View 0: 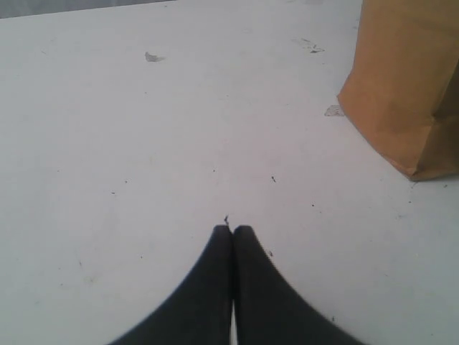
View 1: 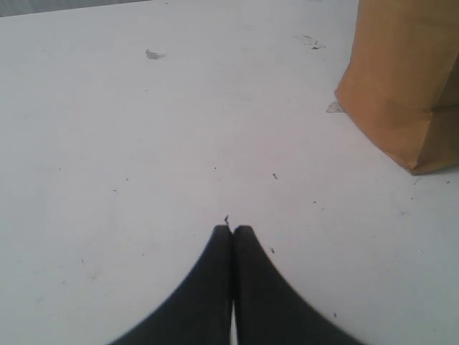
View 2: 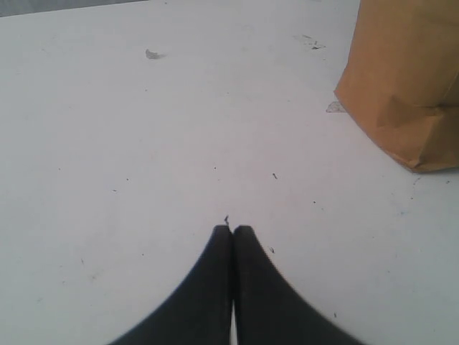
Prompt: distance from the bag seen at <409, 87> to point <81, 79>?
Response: ~37.9 cm

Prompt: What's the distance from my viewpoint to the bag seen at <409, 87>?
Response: Roughly 28.1 cm.

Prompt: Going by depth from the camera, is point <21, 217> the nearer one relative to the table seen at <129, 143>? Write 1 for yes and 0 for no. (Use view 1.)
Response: 1

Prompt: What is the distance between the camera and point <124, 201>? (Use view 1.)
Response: It's about 31.0 cm away.

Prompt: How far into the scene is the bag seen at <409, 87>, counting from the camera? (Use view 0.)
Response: Somewhere near 27.9 cm.

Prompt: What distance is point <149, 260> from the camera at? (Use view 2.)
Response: Around 26.6 cm.

